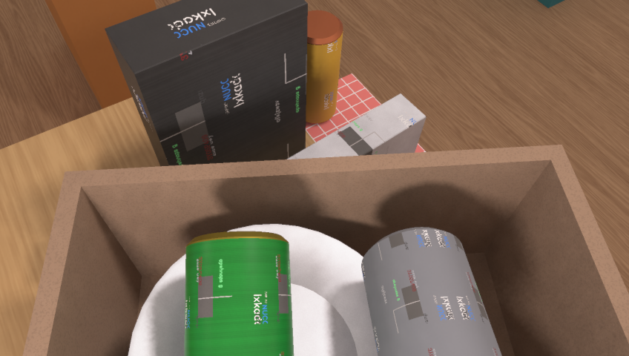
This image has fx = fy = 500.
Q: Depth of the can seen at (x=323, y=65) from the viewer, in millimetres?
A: Its depth is about 535 mm.
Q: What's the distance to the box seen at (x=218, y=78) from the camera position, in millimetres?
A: 423 mm.
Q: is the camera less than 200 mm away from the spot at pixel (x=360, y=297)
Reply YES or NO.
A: NO
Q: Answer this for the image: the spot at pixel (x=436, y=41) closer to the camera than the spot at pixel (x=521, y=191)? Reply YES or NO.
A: NO
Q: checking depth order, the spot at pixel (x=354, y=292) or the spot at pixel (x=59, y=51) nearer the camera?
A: I'd say the spot at pixel (x=354, y=292).
